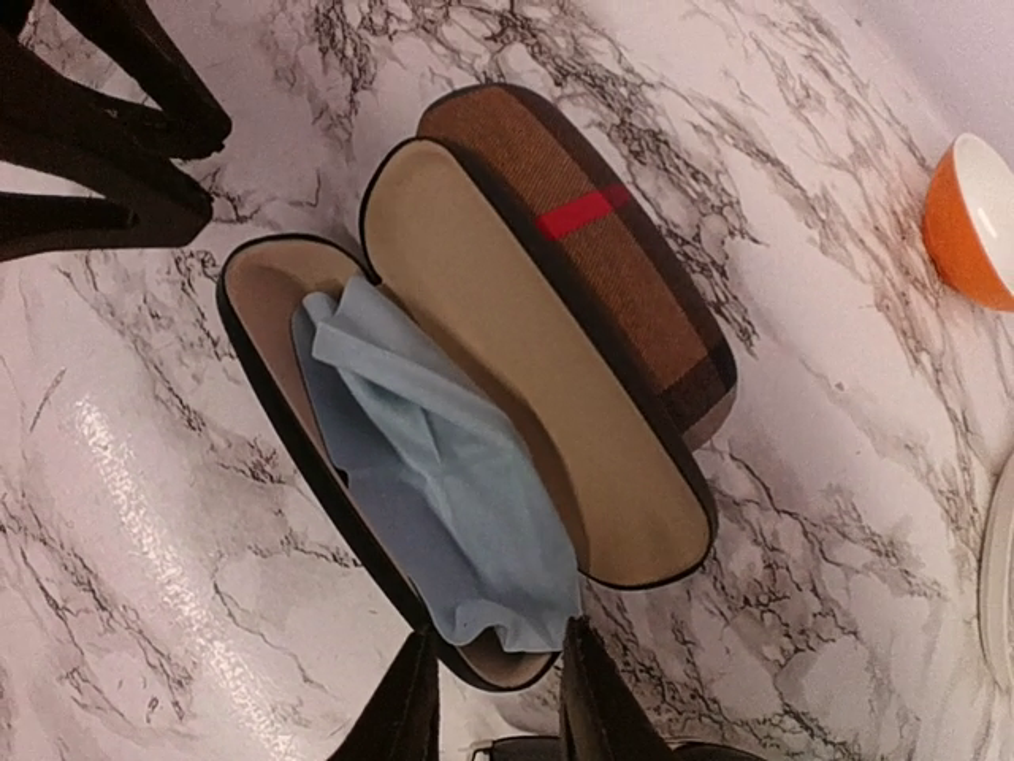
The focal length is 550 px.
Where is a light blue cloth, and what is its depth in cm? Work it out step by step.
Pixel: (446, 484)
Opposite edges: (364, 516), (510, 424)
Size in pixels = sqrt((510 - 364)**2 + (516 - 424)**2) = 173 px
Physical size ~ 4.9 cm
Depth = focal length * physical size / size in pixels = 550 * 4.9 / 173 = 15.6 cm
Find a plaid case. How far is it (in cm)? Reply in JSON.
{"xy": [587, 230], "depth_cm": 17.4}
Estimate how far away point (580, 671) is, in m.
0.076
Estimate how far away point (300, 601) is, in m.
0.169
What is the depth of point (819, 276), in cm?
24.0
